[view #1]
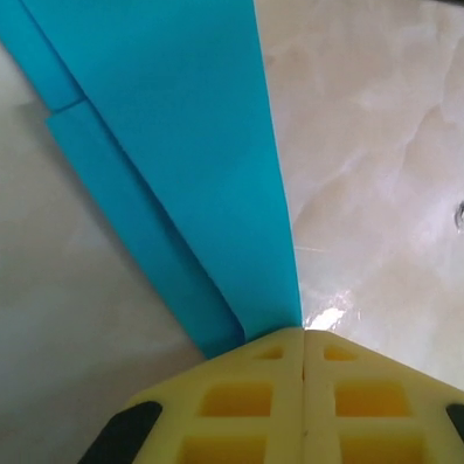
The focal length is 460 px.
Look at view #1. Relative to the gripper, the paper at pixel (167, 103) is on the left.
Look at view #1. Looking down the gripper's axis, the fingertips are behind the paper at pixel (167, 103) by 10 millimeters.
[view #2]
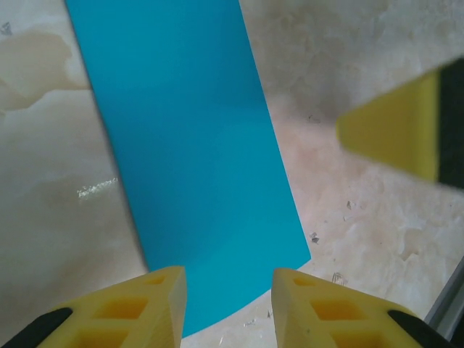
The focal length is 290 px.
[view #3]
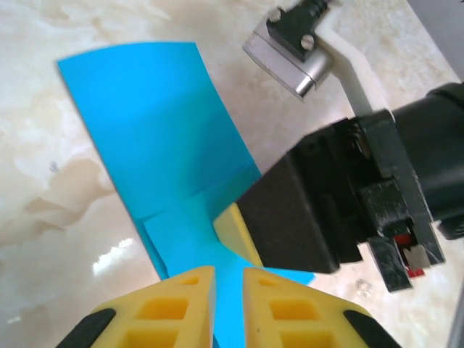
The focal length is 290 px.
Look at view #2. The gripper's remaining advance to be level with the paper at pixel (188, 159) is 64 millimeters.
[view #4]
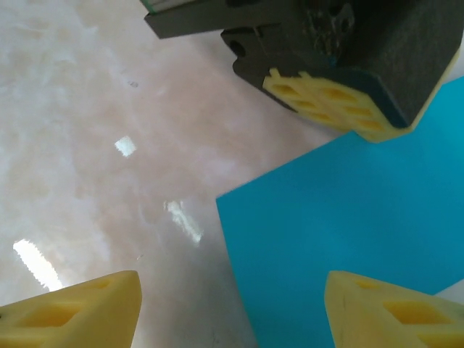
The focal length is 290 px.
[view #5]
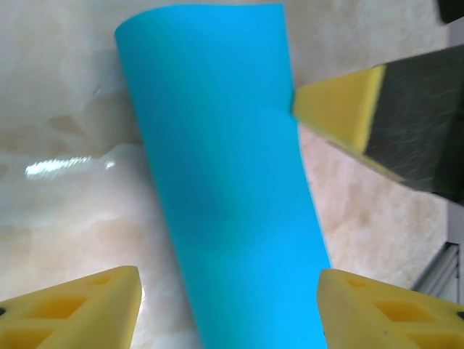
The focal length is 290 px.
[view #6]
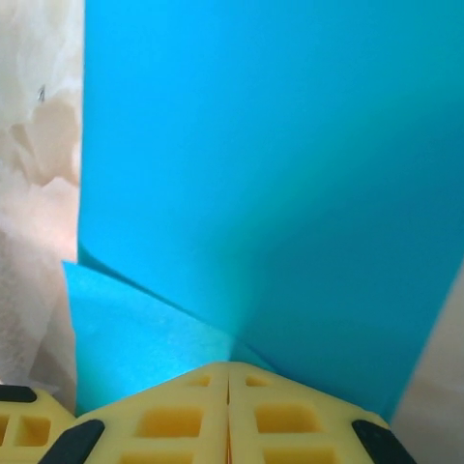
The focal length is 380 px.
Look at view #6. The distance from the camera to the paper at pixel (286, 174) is 73 millimeters.
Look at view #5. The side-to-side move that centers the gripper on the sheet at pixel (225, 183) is 2 millimeters to the left.
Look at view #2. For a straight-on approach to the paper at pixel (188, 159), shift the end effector 21 millimeters to the left and 16 millimeters up.
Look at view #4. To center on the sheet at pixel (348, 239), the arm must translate right.
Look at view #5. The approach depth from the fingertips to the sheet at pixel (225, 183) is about 41 millimeters.
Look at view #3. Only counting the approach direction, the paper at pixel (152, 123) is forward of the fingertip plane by 104 millimeters.
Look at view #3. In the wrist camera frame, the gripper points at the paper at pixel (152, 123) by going up.
